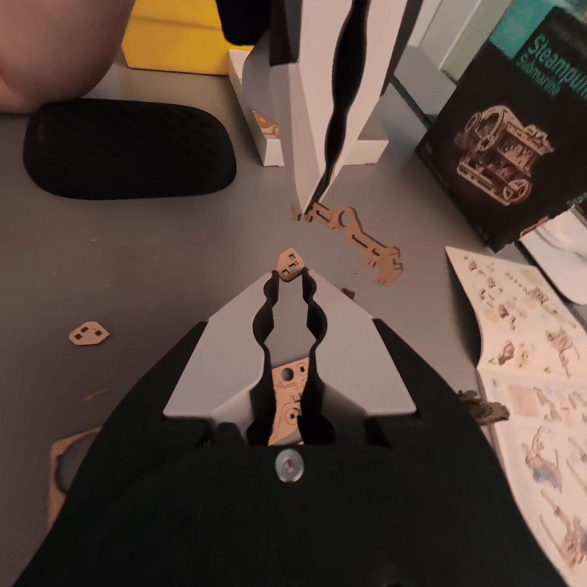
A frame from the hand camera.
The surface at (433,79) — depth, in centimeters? 53.6
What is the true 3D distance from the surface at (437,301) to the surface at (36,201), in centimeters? 39.3
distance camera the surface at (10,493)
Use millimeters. 136
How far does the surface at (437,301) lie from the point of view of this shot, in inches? 10.5
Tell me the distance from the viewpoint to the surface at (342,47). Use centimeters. 11.2
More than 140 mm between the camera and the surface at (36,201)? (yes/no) Yes
